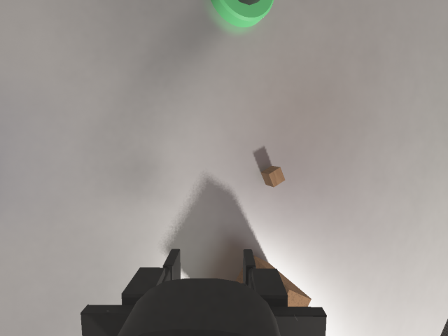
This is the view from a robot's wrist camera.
Question: Farther one, the point at column 40, row 169 or the cube at column 273, row 175?
A. the point at column 40, row 169 B. the cube at column 273, row 175
Answer: B

Question: Please tell me the depth of the point at column 60, row 47 as seen from the camera.
A. 723 millimetres B. 413 millimetres C. 236 millimetres
Answer: C

Question: how far away is the point at column 405, row 227 from the camera in this shot
A. 777 millimetres B. 1188 millimetres C. 508 millimetres
Answer: C

Question: Find the distance between the point at column 325, row 122 and the camera.
A. 190 millimetres B. 386 millimetres
Answer: B

Question: What distance separates the point at column 84, row 172 from the camera?
A. 123 millimetres B. 59 millimetres C. 531 millimetres D. 255 millimetres
Answer: D

Question: So how far away from us is the point at column 379, row 321 in this picture?
A. 331 millimetres B. 142 millimetres C. 217 millimetres D. 506 millimetres
Answer: D

Question: What's the spatial distance between the cube at column 273, row 175 and the point at column 40, row 169?
A. 278 millimetres B. 591 millimetres
Answer: A

Question: Along the viewing direction, how far away is the point at column 243, row 37?
A. 217 millimetres B. 150 millimetres C. 313 millimetres
Answer: C

